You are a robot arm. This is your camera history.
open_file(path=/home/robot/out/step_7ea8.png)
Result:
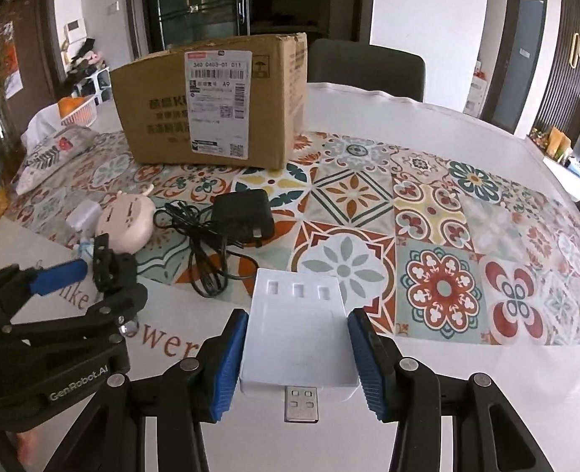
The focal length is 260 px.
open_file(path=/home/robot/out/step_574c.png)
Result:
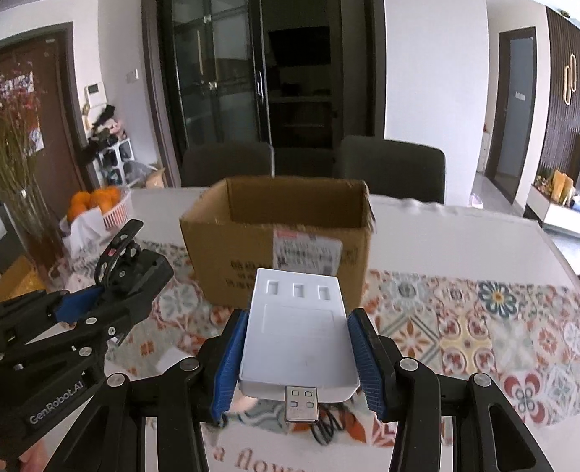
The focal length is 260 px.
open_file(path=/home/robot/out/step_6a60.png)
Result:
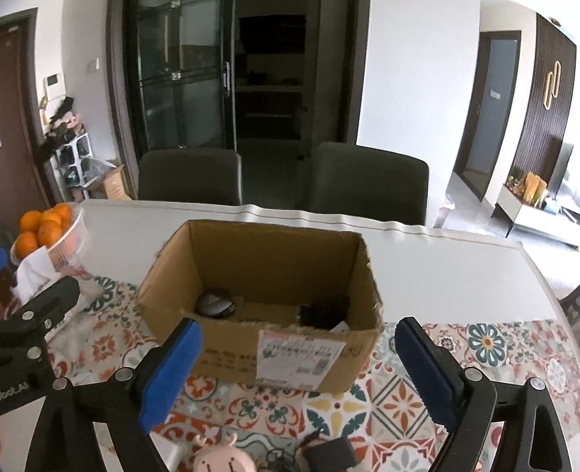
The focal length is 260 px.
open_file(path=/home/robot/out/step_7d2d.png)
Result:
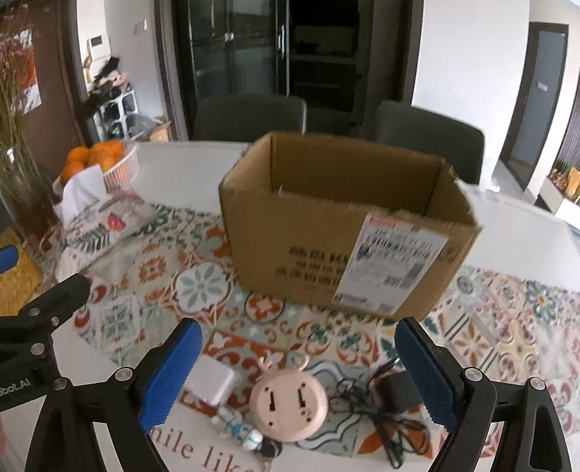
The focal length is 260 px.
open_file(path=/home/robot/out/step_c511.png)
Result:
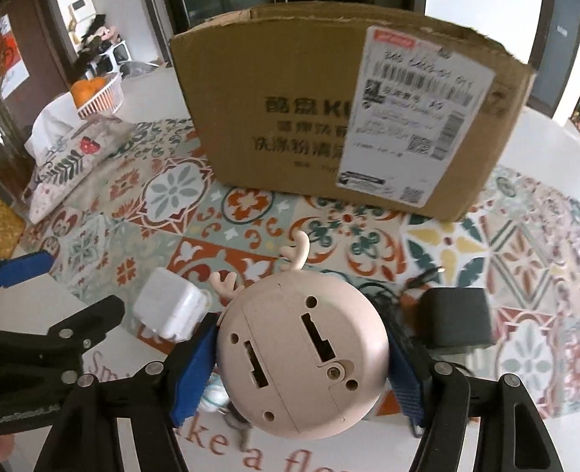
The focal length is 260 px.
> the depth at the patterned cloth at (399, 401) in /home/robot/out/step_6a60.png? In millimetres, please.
273 millimeters
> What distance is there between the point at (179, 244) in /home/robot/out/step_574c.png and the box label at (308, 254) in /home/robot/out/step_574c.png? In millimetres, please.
368 millimeters
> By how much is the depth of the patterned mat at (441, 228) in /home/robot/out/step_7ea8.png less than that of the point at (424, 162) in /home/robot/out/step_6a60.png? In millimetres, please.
457 millimeters
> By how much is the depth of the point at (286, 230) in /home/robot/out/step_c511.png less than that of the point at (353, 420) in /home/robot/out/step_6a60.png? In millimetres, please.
41 millimeters
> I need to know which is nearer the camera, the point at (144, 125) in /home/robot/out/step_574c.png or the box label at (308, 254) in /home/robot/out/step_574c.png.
the box label at (308, 254) in /home/robot/out/step_574c.png
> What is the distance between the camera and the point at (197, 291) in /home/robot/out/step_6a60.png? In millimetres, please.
376 millimeters
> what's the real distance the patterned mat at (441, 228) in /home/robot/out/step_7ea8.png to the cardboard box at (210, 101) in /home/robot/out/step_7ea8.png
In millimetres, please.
279 millimeters
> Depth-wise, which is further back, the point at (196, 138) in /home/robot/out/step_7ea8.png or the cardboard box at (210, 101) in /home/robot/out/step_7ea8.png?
the point at (196, 138) in /home/robot/out/step_7ea8.png
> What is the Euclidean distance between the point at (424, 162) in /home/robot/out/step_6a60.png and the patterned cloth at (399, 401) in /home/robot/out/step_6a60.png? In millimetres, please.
671 millimeters
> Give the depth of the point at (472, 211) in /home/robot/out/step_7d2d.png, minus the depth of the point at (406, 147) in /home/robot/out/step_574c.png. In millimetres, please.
-557 millimeters
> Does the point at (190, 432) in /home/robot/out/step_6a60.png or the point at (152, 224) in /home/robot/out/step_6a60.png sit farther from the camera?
the point at (152, 224) in /home/robot/out/step_6a60.png
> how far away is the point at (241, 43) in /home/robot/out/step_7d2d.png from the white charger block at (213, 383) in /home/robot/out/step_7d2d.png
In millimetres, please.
1692 millimeters
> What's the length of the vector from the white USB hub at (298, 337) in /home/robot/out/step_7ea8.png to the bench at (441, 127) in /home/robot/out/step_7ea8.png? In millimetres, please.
515 millimeters
